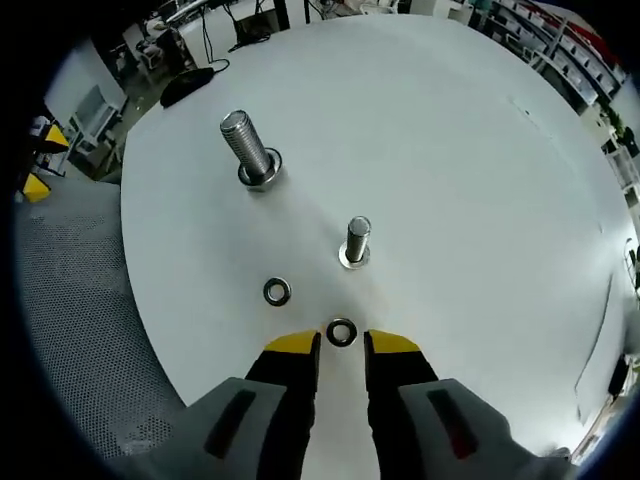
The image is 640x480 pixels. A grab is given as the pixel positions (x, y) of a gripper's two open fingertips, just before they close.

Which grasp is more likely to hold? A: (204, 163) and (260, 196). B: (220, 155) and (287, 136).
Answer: B

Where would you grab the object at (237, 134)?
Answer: [[210, 180], [291, 126]]

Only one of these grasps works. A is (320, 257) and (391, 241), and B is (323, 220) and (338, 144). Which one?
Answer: A

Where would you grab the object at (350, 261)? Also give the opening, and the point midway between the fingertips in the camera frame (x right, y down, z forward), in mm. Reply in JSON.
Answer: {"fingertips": [[352, 210], [358, 285]], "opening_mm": 41, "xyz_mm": [11, 4, 108]}

